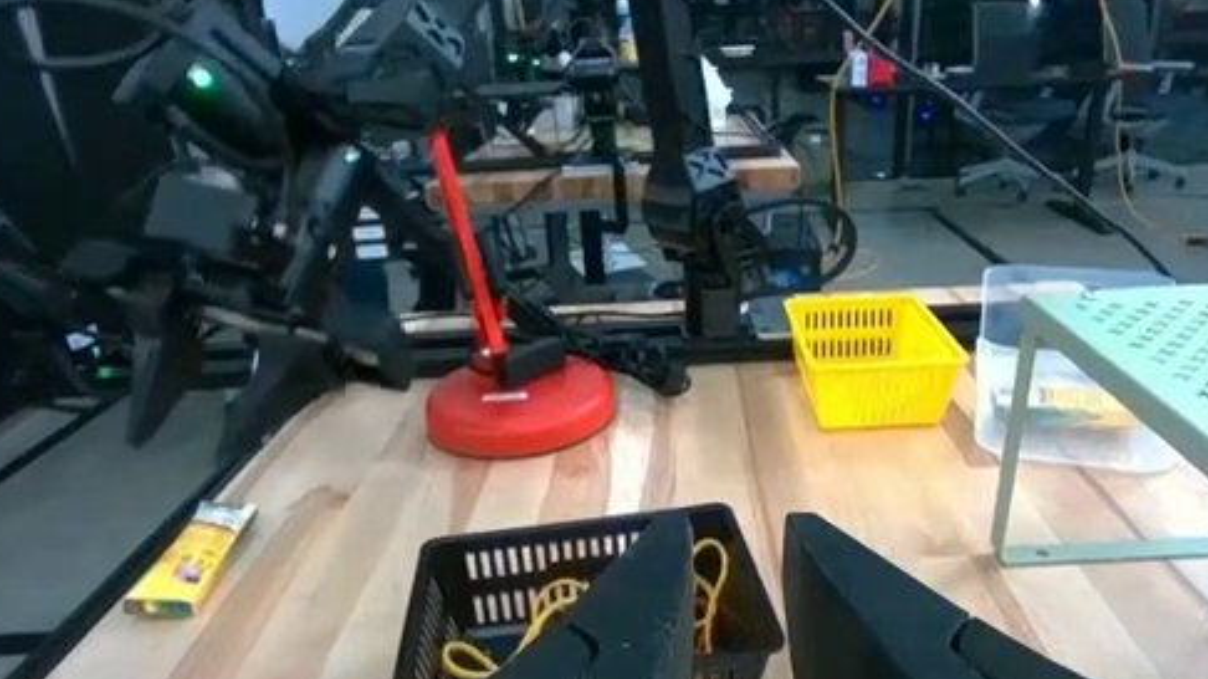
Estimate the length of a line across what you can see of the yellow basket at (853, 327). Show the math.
Real size ≈ 11.8 cm
Edge pixels: (799, 363), (965, 355)
Size in pixels = √((965 - 799)² + (363 - 355)²) = 166 px
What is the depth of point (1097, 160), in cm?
380.4
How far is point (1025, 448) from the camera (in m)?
0.56
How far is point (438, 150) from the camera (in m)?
0.54
